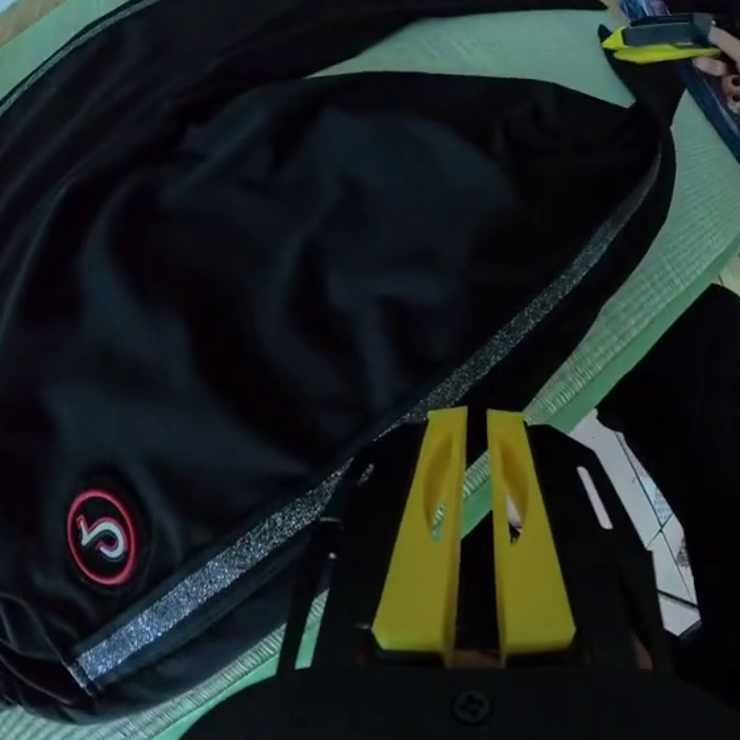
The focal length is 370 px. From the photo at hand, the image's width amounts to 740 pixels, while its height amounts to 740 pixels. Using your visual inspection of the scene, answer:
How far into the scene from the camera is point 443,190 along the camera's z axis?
0.232m

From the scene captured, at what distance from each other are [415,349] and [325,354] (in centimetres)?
5.0

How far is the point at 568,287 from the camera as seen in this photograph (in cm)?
22.5

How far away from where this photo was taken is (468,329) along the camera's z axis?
21.4cm

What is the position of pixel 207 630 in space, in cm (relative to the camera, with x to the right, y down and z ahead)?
(-9.7, 13.1, 16.3)

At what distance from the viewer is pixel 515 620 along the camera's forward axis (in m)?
0.054

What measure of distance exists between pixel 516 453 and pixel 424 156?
0.734 feet

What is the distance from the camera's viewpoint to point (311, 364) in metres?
0.204

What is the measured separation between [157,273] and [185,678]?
0.739 feet

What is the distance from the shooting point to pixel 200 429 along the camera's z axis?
0.620ft

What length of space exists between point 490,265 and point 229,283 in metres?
0.156

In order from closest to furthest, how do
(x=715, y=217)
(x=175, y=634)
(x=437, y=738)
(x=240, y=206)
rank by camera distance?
(x=437, y=738) < (x=175, y=634) < (x=240, y=206) < (x=715, y=217)

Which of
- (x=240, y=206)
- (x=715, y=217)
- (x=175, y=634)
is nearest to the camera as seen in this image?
(x=175, y=634)

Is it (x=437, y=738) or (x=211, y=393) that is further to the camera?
(x=211, y=393)

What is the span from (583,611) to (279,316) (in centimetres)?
19.4

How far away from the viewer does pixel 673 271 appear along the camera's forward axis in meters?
0.266

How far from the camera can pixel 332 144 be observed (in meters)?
0.232

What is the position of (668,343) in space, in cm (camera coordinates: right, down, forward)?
(28.5, -3.8, 28.3)

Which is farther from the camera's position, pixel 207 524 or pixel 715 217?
pixel 715 217

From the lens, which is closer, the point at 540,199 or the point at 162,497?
the point at 162,497

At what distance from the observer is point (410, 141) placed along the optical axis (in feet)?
0.784

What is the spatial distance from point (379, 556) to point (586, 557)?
0.148ft

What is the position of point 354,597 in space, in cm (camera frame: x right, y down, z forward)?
(-0.5, 4.4, 6.5)
